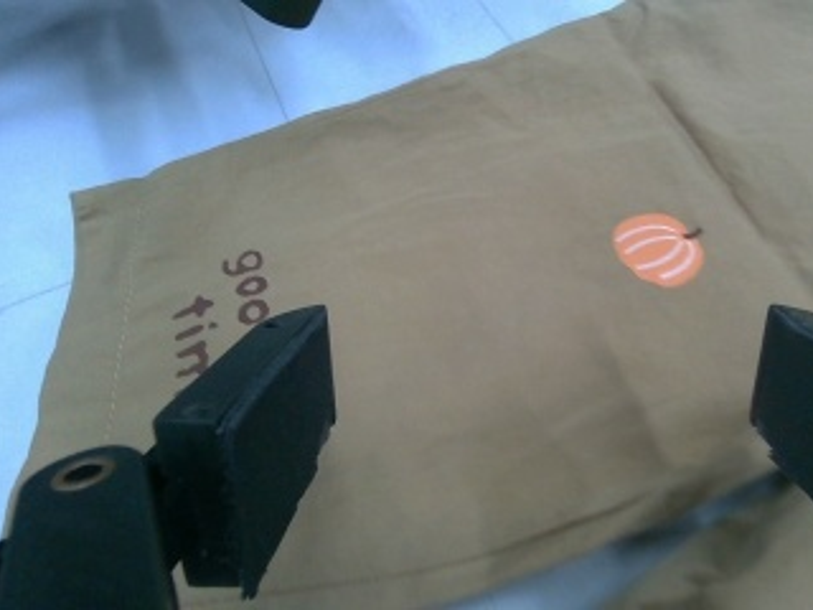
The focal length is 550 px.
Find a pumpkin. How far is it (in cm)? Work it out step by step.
Position in the image: (656, 250)
Edges: (616, 250), (702, 250)
Span in the image = 702 - 616 = 86 px
Real span ≈ 2.6 cm
Distance from the camera = focal length · real span / span in the image = 550 · 2.6 / 86 = 16.6 cm
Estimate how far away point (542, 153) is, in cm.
19.1
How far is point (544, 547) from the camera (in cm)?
12.9
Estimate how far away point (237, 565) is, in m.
0.07
